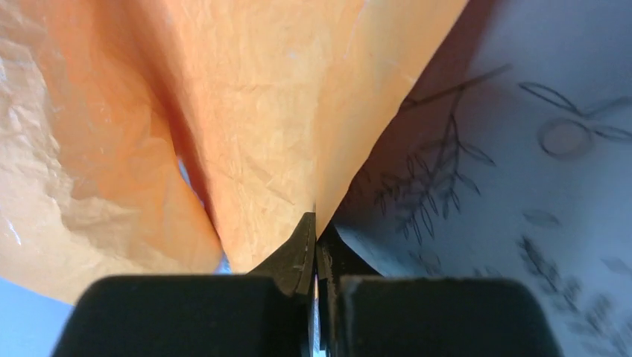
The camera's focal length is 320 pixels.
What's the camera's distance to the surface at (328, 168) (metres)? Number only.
0.129

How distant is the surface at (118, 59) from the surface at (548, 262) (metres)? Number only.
0.268

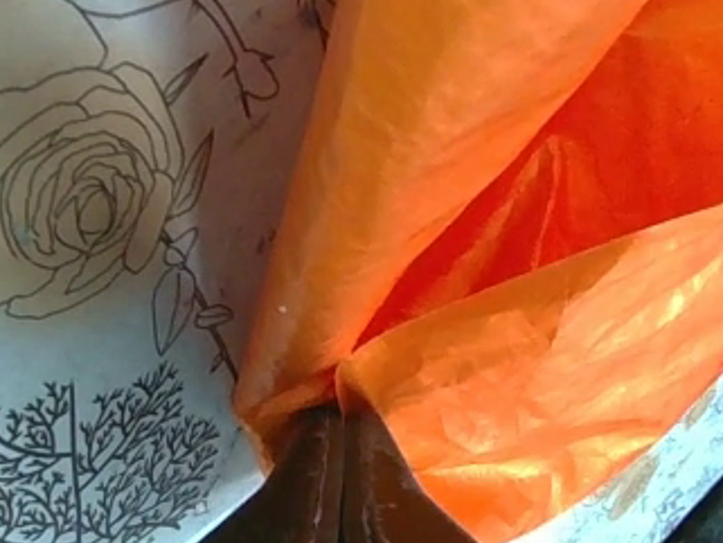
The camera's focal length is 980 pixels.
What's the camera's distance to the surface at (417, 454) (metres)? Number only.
0.148

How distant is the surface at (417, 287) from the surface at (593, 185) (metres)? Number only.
0.034

